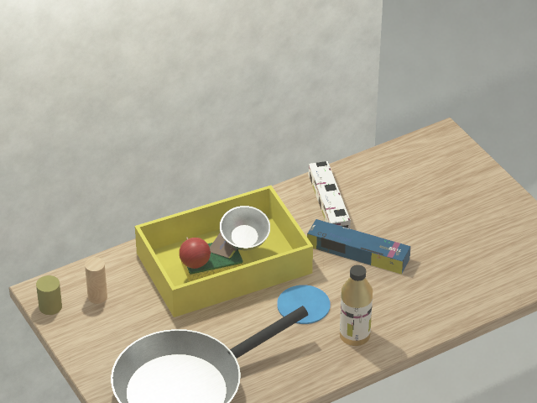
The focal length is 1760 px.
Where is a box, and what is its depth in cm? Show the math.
Location: (328, 194)
Endpoints: (318, 200), (339, 192)
Apparent size = √((339 − 318)² + (200 − 192)²) = 22 px
True size ≈ 4.9 cm
Depth = focal length × true size / apparent size = 1760 × 4.9 / 22 = 392.0 cm
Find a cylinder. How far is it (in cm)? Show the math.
Location: (49, 295)
Endpoints: (47, 275), (51, 314)
Apparent size = √((51 − 47)² + (314 − 275)²) = 39 px
True size ≈ 7.6 cm
Depth = focal length × true size / apparent size = 1760 × 7.6 / 39 = 343.0 cm
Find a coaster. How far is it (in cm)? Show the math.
Location: (306, 299)
Endpoints: (277, 304), (330, 304)
Apparent size = 330 − 277 = 53 px
True size ≈ 10.4 cm
Depth = focal length × true size / apparent size = 1760 × 10.4 / 53 = 345.4 cm
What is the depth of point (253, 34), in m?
3.871
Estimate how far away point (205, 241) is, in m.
3.602
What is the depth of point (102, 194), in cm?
392.3
